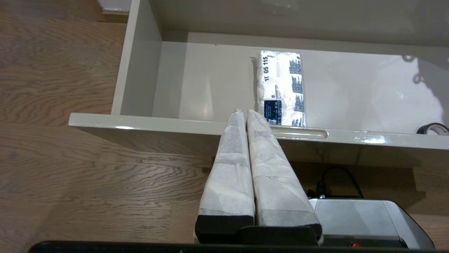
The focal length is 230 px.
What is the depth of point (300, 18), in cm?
50.1
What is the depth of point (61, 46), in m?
1.008
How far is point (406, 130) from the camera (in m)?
0.516
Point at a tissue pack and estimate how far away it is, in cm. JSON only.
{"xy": [280, 87], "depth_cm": 49.8}
